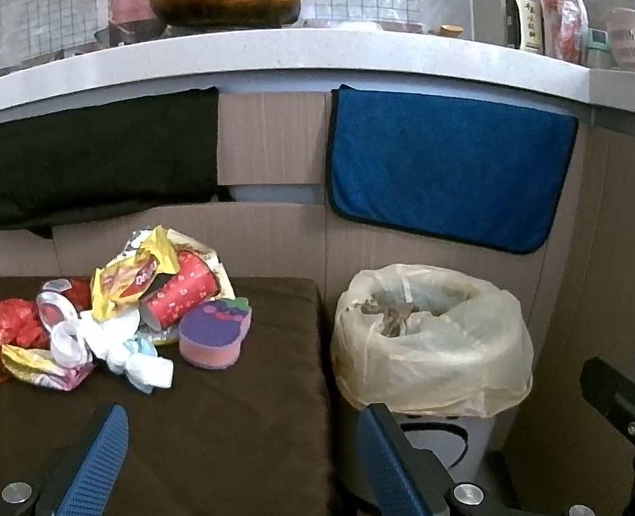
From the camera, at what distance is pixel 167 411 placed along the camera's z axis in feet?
1.140

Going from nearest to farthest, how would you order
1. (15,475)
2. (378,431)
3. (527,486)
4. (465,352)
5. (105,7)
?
(378,431) → (15,475) → (465,352) → (527,486) → (105,7)

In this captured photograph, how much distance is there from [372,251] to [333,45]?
0.293m

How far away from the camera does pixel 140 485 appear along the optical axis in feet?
0.876

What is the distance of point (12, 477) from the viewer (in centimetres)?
24.3

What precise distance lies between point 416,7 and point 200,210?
2.749 feet

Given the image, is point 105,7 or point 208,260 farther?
point 105,7

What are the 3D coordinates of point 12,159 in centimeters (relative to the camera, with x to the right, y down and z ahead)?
(-45.6, -16.5, 51.3)

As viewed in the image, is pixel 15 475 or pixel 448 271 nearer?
pixel 15 475

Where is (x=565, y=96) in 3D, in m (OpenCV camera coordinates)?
(0.368, -0.235, 0.506)

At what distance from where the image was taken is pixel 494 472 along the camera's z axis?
74.7 cm

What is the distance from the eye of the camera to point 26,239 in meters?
0.592

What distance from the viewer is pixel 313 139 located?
55.4cm

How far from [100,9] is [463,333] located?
3.888 feet

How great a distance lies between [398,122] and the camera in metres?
0.541

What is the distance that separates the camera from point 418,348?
16.60 inches

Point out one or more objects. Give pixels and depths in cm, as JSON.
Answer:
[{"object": "purple-pink sponge", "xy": [214, 336], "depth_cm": 41.5}, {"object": "blue towel", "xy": [445, 168], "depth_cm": 56.3}, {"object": "black cloth", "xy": [60, 168], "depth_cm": 52.6}, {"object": "red crumpled bag", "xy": [5, 326], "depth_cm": 36.3}, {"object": "wood-panelled counter wall", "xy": [274, 242], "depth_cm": 60.8}, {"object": "yellowish bag", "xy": [432, 360], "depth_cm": 41.1}]

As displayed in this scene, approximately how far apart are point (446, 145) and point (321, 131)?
17.3 cm
